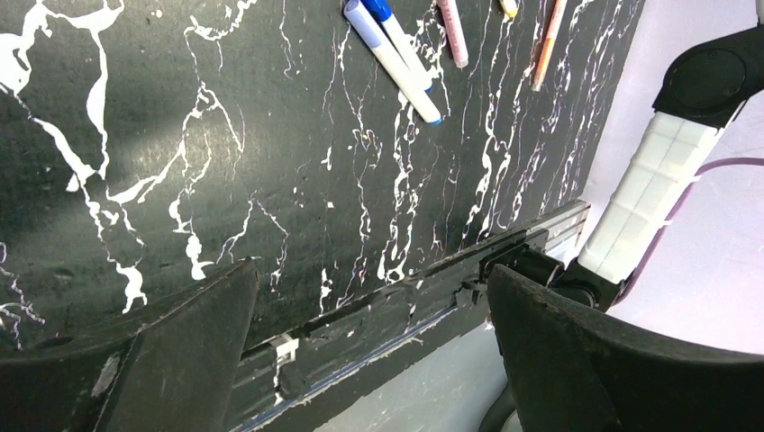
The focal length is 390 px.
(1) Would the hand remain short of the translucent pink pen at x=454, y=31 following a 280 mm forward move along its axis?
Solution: no
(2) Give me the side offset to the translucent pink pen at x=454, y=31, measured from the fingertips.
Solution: right: 0.061 m
